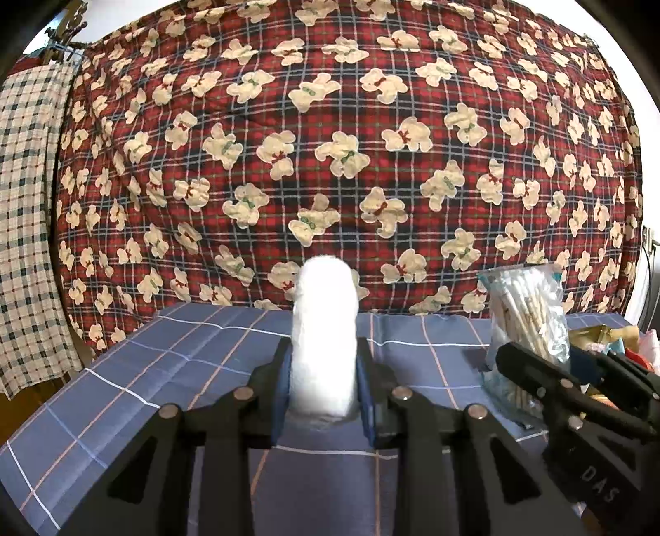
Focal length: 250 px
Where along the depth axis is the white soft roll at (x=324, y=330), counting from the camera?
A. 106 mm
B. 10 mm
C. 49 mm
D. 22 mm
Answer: A
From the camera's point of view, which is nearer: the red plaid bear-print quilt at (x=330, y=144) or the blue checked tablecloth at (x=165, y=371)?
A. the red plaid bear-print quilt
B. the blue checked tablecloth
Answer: B
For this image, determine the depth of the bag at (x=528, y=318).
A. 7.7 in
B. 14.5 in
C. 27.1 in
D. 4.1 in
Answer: D
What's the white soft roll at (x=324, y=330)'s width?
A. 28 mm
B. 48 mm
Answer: A
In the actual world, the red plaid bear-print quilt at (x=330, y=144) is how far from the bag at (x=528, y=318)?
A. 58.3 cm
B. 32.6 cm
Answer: B
